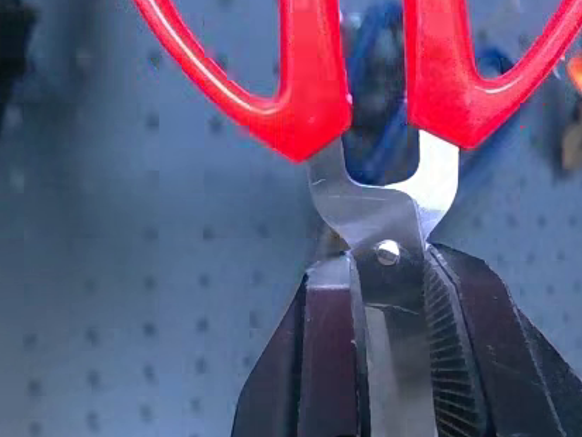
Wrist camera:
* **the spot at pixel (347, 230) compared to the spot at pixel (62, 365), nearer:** the spot at pixel (347, 230)
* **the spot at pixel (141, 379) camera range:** 10.6 in
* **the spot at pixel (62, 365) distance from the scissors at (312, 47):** 8.6 in
